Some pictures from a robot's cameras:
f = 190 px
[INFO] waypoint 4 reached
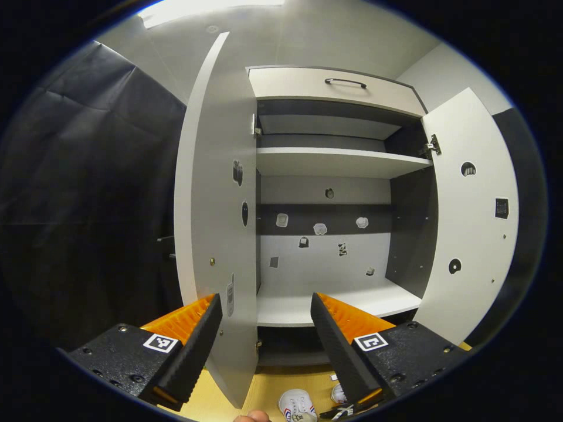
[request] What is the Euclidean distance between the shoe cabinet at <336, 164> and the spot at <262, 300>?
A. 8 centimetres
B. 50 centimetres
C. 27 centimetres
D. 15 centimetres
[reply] B. 50 centimetres
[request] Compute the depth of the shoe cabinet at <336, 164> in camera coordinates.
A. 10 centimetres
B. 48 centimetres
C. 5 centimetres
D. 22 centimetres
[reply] B. 48 centimetres
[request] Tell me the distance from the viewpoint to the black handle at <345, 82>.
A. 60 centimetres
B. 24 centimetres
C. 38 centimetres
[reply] C. 38 centimetres
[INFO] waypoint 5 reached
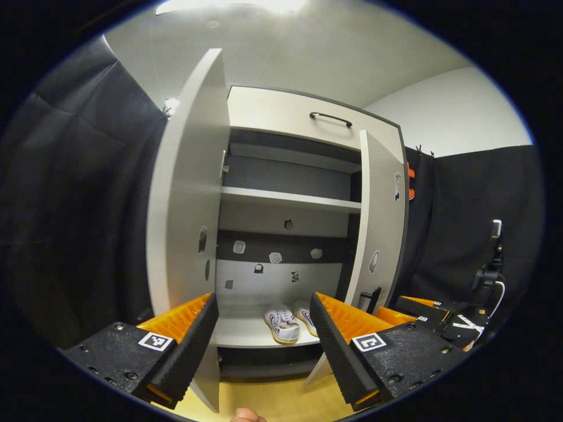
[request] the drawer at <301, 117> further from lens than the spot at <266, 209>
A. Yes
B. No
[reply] B. No
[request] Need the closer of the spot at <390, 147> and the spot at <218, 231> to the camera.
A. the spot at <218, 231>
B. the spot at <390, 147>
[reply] B. the spot at <390, 147>
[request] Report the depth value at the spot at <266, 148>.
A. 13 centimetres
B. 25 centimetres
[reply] B. 25 centimetres
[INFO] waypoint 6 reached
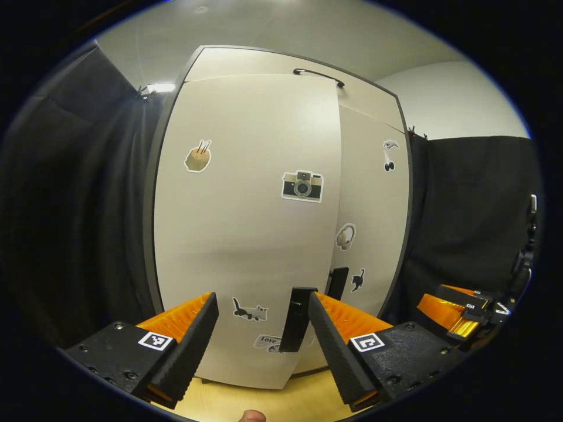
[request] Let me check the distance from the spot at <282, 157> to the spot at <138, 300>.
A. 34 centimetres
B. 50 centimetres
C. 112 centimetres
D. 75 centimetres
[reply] D. 75 centimetres
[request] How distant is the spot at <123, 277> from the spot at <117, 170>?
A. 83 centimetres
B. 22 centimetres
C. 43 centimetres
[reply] C. 43 centimetres
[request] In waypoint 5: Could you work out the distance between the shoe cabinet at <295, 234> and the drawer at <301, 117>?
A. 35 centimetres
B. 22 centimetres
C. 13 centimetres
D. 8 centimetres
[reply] B. 22 centimetres
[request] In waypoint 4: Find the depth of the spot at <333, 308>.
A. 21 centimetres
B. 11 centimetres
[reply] B. 11 centimetres
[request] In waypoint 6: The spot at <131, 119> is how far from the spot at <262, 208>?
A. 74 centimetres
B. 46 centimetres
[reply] A. 74 centimetres
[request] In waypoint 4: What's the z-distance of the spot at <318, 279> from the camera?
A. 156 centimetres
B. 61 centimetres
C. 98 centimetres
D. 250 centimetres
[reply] B. 61 centimetres
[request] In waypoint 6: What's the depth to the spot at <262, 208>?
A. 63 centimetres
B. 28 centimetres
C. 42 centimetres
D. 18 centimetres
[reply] D. 18 centimetres
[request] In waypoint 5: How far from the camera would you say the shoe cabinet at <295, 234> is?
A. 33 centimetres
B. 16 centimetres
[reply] A. 33 centimetres
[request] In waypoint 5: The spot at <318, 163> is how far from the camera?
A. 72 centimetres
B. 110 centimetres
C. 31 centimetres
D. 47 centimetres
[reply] C. 31 centimetres
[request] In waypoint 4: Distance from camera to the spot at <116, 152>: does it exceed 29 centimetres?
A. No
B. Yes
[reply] B. Yes
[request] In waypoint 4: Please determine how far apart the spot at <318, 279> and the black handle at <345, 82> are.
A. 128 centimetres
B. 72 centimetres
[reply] B. 72 centimetres
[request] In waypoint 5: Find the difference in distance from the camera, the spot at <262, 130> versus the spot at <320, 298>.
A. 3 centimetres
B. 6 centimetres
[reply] B. 6 centimetres
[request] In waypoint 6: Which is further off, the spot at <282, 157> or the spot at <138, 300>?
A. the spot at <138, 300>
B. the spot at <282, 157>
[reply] A. the spot at <138, 300>
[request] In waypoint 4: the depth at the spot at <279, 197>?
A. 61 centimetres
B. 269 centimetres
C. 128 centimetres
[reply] A. 61 centimetres
